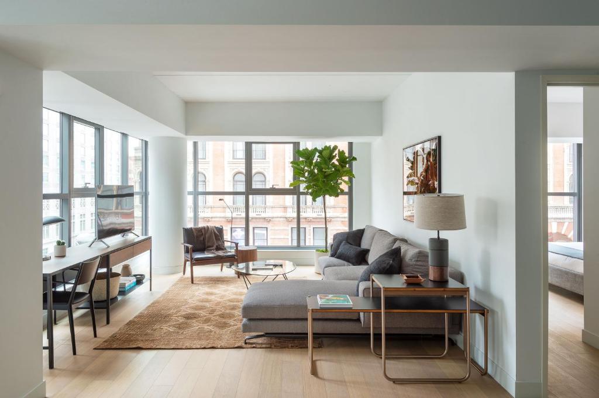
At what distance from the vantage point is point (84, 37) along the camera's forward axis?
80.7 inches

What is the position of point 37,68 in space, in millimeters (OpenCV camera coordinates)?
(-1704, -853, 2514)

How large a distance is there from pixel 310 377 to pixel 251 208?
501cm

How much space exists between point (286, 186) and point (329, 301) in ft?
15.6

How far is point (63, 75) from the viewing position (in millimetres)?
3059

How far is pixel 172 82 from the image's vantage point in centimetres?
533

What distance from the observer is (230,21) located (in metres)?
1.90

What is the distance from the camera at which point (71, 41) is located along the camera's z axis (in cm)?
210

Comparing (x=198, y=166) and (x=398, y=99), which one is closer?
(x=398, y=99)

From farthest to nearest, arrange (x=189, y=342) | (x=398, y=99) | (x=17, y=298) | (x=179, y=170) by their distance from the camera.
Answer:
1. (x=179, y=170)
2. (x=398, y=99)
3. (x=189, y=342)
4. (x=17, y=298)

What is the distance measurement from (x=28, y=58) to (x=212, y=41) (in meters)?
1.19

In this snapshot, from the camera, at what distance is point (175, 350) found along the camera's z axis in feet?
11.1

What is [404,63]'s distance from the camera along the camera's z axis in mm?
2492

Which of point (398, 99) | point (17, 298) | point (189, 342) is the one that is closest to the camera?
point (17, 298)

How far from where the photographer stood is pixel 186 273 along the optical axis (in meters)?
6.58

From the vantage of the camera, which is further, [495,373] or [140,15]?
[495,373]

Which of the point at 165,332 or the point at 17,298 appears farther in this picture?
the point at 165,332

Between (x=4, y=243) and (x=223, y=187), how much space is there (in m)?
5.42

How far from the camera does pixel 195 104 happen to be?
6477 millimetres

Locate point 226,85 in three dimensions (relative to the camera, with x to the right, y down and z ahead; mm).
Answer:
(-1035, -1613, 5488)

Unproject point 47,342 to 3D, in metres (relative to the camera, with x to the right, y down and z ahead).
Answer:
(-2.32, 1.32, 3.55)

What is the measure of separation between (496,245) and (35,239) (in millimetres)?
3239

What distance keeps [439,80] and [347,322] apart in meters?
2.60
